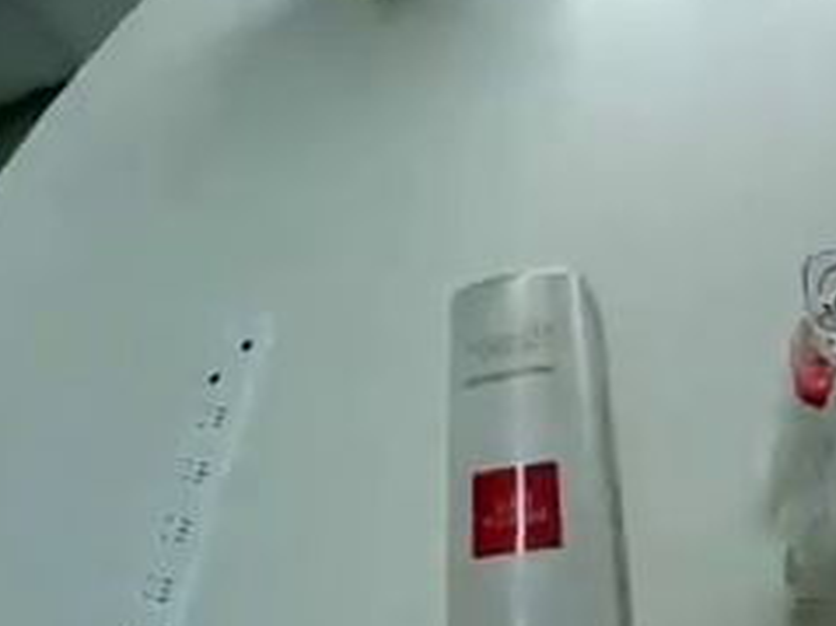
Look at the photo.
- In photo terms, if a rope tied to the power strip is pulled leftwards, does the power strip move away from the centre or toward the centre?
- Away from the centre
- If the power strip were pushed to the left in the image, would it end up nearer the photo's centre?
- No
